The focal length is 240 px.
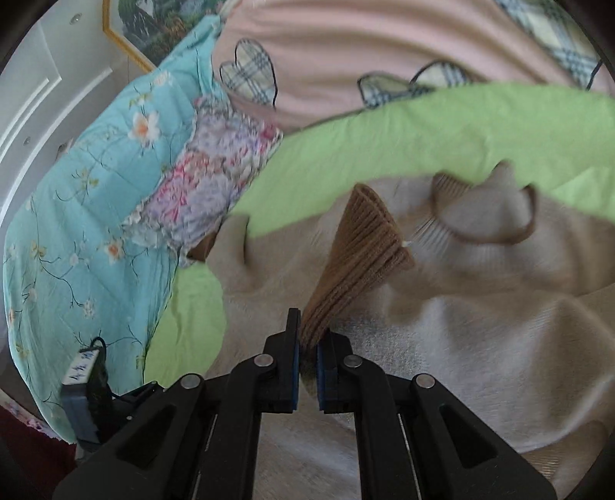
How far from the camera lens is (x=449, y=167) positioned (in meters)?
0.180

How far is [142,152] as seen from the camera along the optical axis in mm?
476

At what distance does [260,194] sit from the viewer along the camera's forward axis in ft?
1.445

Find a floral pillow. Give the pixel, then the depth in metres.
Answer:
(215, 173), 0.539 metres

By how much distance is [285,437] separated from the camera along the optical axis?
0.133m

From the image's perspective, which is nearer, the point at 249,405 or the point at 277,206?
the point at 249,405

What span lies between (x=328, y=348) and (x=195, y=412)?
56mm

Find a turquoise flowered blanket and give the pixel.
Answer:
(84, 184)

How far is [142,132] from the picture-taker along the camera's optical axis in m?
0.458

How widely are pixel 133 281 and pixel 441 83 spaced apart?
2.460 feet

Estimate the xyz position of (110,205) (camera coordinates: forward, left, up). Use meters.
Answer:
(0.446, 0.496, 0.127)

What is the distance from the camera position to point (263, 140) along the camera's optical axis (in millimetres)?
568

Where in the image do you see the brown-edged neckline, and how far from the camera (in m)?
[488, 215], 0.126 m

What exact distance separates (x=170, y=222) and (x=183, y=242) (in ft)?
0.218

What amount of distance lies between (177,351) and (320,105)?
51.3 cm

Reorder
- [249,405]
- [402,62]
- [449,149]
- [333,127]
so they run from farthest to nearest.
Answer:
1. [333,127]
2. [402,62]
3. [449,149]
4. [249,405]

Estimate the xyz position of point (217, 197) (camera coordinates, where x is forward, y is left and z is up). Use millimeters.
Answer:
(553, 217, 145)

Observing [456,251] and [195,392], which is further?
[456,251]

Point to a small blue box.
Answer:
(82, 400)

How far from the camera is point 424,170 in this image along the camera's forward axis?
0.199 metres

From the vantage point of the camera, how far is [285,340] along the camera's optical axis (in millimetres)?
95
